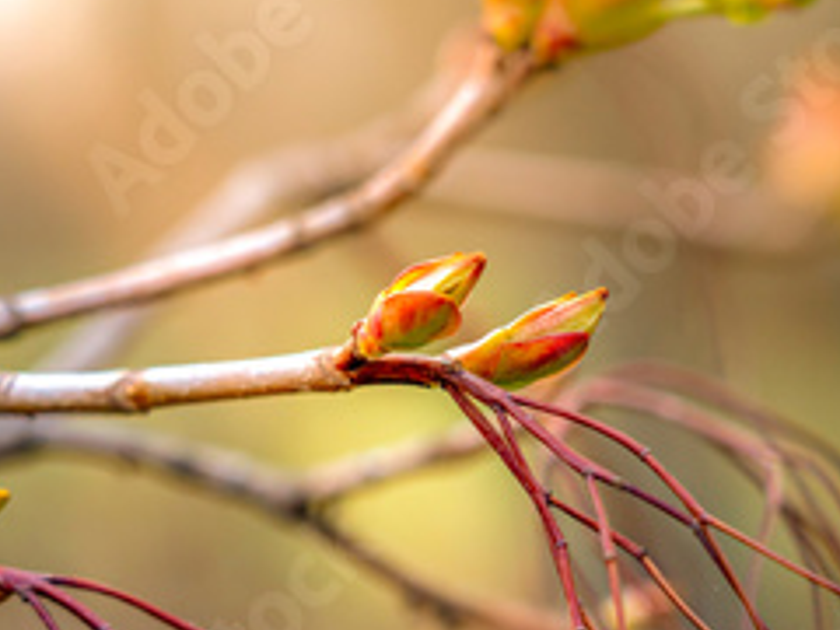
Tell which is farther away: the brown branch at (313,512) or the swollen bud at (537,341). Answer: the brown branch
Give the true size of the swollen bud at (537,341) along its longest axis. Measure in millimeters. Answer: 11 mm
